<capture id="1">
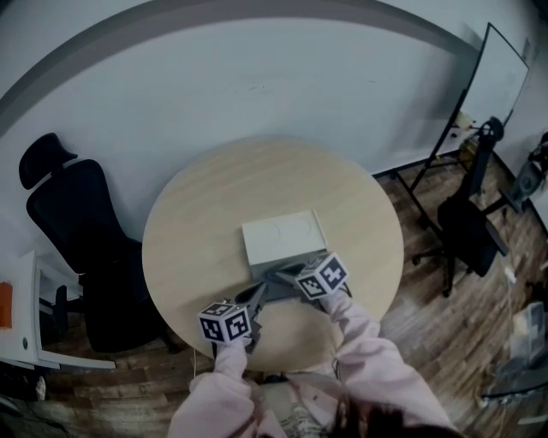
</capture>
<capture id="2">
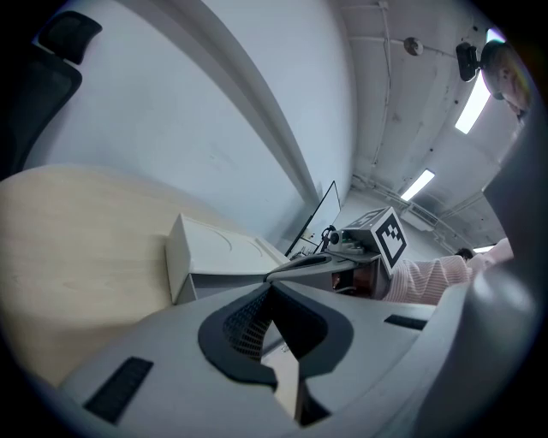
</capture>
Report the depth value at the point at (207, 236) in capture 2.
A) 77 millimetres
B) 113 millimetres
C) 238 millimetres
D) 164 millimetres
C
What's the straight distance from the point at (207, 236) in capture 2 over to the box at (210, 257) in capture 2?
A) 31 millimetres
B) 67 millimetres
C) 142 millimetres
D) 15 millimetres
B
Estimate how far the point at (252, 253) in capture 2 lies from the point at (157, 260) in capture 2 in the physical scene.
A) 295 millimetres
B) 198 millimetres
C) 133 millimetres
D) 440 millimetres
B
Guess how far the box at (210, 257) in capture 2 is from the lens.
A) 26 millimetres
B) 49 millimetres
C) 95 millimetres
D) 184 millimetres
D
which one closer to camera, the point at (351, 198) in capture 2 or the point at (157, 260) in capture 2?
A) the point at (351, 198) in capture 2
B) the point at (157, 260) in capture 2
B
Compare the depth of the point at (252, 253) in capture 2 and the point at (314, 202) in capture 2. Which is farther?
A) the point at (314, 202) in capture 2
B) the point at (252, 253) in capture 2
A
